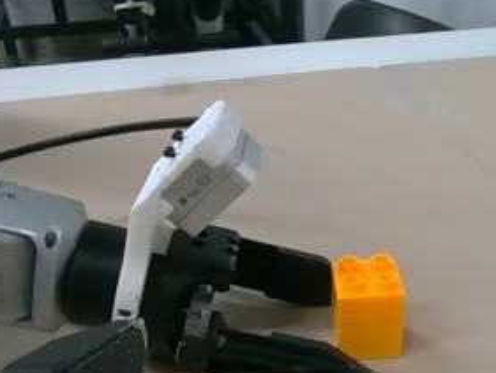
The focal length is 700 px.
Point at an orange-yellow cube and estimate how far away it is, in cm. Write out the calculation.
Position in the image: (368, 303)
Edge pixels: (334, 306), (405, 306)
Span in the image = 405 - 334 = 71 px
Real span ≈ 3.1 cm
Distance = focal length * real span / span in the image = 700 * 3.1 / 71 = 30.6 cm
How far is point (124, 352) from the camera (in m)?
0.09
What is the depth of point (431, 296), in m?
0.36
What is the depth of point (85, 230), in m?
0.30
